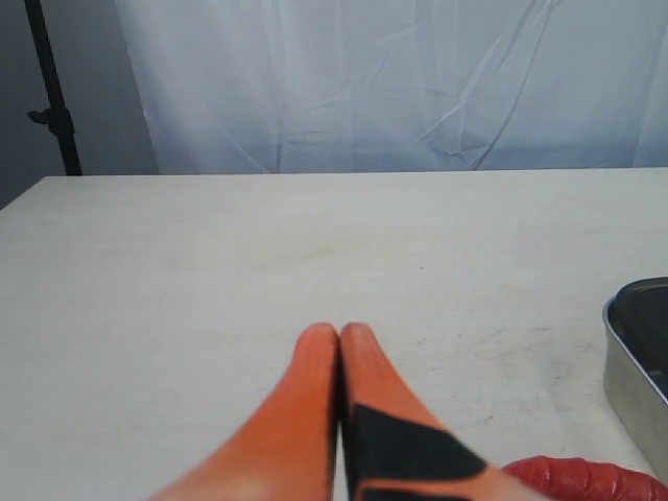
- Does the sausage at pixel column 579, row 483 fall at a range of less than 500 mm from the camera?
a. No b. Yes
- b
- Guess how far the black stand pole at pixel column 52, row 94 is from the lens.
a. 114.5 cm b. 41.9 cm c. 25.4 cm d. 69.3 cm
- d
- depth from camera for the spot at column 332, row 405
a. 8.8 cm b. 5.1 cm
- a
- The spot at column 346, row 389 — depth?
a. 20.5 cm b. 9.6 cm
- b
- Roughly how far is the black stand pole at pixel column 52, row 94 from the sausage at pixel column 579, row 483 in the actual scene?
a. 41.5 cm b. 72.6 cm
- b
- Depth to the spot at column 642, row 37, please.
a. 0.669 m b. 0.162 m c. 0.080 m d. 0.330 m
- a
